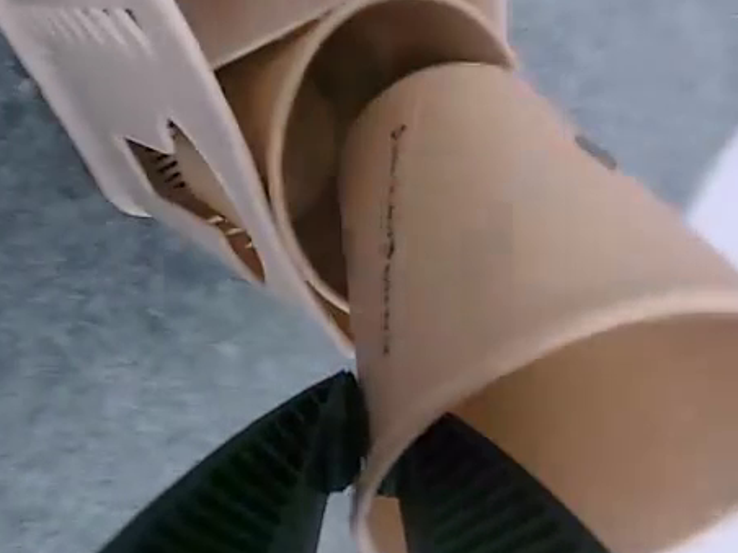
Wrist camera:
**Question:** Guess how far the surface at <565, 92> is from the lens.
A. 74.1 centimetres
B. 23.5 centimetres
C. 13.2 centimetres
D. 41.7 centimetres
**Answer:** D.

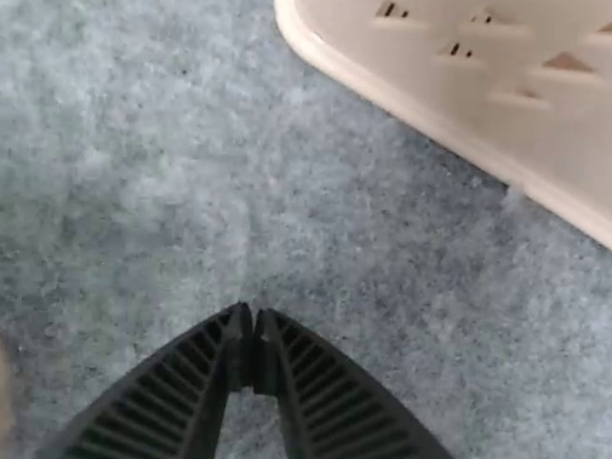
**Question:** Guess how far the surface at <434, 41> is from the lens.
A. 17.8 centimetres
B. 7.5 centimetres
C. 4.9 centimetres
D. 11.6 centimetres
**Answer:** D.

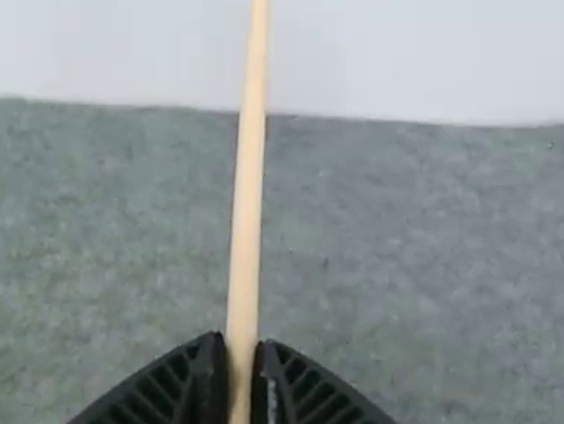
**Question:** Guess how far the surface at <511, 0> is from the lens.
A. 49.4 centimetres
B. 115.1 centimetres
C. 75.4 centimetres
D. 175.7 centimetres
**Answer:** A.

